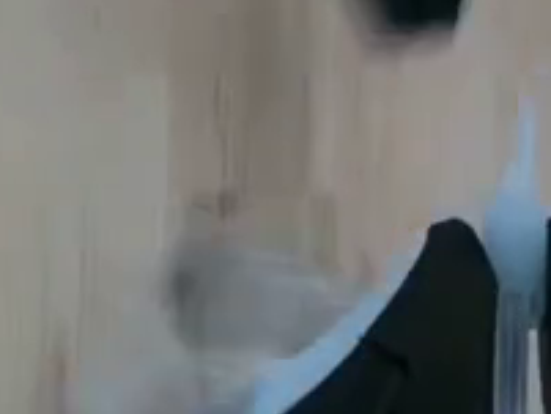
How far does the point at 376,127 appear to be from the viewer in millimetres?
242

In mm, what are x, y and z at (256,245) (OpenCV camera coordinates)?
(-4, 10, 238)

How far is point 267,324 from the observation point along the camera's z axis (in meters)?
0.24

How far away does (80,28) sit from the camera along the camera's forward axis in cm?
24.1

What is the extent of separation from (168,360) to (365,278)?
0.05 m

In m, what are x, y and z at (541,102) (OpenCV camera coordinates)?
(0.076, -0.029, 0.245)

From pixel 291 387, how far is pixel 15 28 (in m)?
0.12

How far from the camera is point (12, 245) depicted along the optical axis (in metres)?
0.23

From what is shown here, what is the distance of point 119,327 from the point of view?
23.4cm

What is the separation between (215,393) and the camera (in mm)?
234

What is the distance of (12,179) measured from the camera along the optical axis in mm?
236

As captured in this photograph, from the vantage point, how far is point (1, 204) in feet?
0.77

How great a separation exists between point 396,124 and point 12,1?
0.343 feet

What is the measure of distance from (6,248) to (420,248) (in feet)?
0.34

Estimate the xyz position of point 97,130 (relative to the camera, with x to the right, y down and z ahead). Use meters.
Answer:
(-0.044, -0.020, 0.239)

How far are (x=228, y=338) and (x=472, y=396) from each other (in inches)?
6.77

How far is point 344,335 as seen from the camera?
23.6 centimetres

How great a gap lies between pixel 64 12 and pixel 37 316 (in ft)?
0.25
